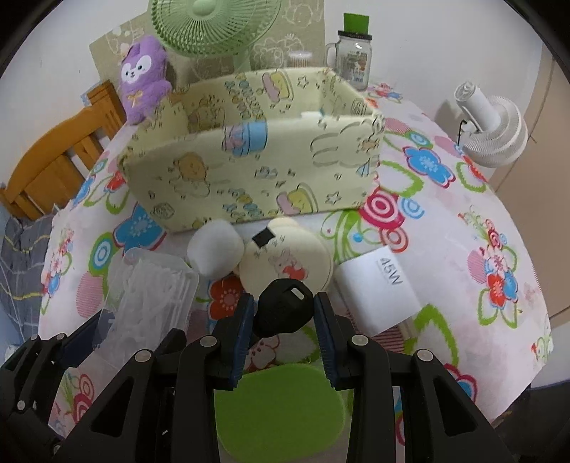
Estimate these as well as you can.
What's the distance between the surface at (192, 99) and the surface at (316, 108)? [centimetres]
about 15.5 cm
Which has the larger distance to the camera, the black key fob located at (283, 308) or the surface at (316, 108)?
the surface at (316, 108)
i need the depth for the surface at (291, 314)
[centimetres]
about 11.5 cm
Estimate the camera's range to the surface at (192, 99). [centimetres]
about 20.7 cm
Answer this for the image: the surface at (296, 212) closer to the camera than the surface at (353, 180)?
no
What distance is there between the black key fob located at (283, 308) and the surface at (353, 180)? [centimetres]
about 11.3 cm
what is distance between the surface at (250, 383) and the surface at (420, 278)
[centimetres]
about 16.0 cm
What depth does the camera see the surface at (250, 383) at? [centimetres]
about 12.7 cm
